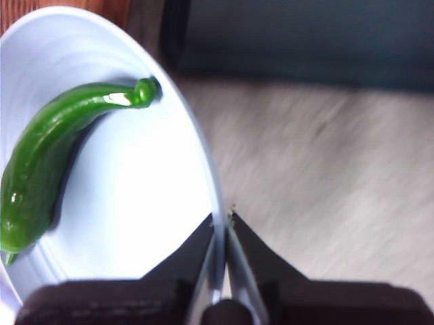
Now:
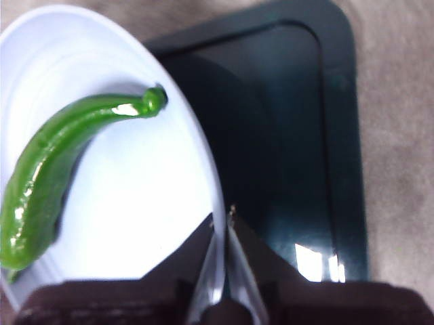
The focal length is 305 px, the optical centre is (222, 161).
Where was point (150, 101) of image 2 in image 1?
moved
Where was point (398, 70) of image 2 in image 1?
out of view
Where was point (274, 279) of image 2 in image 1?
on the gripper
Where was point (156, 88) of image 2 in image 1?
moved
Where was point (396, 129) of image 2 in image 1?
out of view
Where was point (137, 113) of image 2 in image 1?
moved
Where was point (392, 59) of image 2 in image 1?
out of view
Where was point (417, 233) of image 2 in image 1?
out of view
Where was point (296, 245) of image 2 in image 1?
out of view
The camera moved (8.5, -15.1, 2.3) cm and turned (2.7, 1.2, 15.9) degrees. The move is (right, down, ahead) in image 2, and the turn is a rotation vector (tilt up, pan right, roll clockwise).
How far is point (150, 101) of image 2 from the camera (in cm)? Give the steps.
In image 1: it moved, so can't triangulate
Depth by eye ≈ 14.1 cm
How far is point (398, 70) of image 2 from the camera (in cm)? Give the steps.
In image 1: out of view, so can't triangulate
Depth by eye ≈ 12.1 cm
